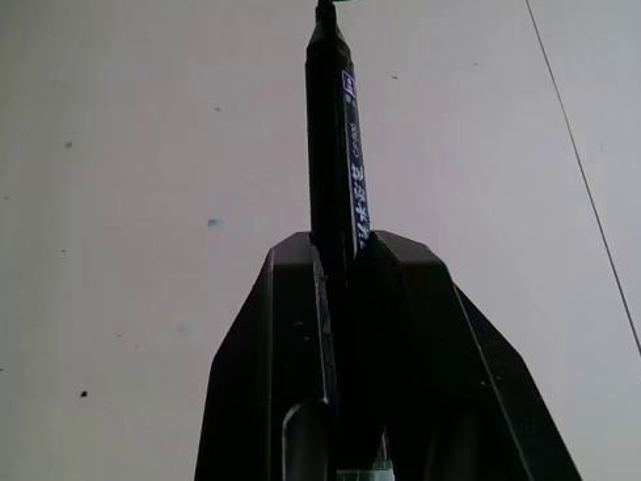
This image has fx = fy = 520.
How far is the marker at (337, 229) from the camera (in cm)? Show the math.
Physical size ~ 1.1 cm
Endpoints: (310, 231), (369, 227)
Size in pixels = sqrt((369 - 310)**2 + (231 - 227)**2) = 59 px
Depth = focal length * physical size / size in pixels = 520 * 1.1 / 59 = 9.7 cm
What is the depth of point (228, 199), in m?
0.18
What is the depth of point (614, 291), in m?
0.23
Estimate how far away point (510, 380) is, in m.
0.06
